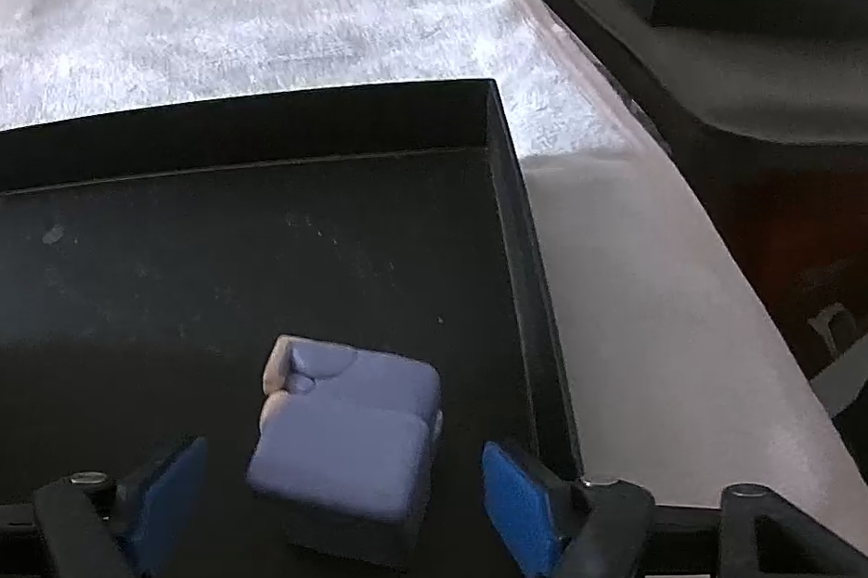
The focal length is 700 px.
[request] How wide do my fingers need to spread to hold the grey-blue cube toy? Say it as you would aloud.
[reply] Thirty-nine millimetres
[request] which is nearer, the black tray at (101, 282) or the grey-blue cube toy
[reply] The grey-blue cube toy
